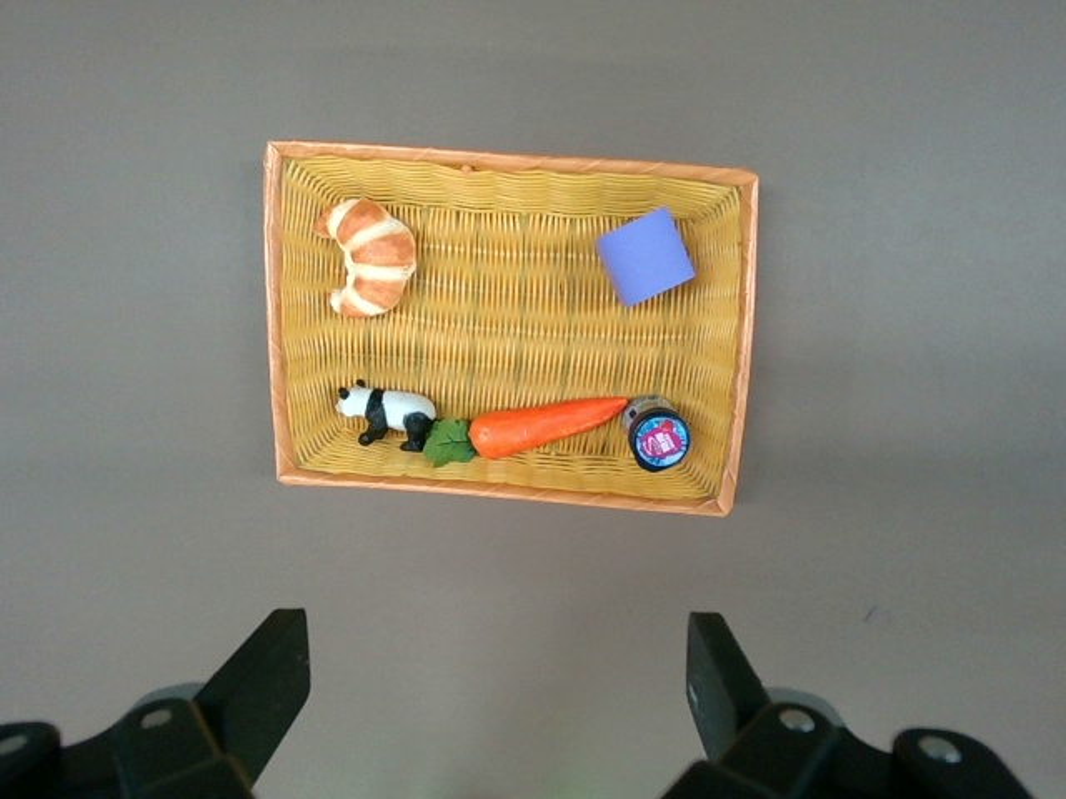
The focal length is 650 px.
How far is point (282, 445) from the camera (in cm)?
56.3
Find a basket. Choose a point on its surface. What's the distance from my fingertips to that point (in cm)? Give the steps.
Where the fingertips would meet: pixel (497, 650), depth ≈ 16.4 cm
Basket: pixel (508, 317), depth ≈ 58.9 cm
Forward = object depth − fingertip depth = 58.9 − 16.4 = 42.5 cm
Right of the fingertips ≈ -1.6 cm
Down from the fingertips ≈ -14.4 cm
Distance = √(forward² + right² + down²) = √(42.5² + (-1.6)² + (-14.4)²) = 44.9 cm
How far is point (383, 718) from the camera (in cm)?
66.2
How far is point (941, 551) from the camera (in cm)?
61.6
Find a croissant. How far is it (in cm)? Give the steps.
Pixel: (375, 242)
Edges: (355, 198), (381, 312)
Apparent size = √((381 − 355)² + (312 − 198)²) = 117 px
Actual size ≈ 9.6 cm
Depth = focal length × actual size ÷ apparent size = 650 × 9.6 ÷ 117 = 53.3 cm
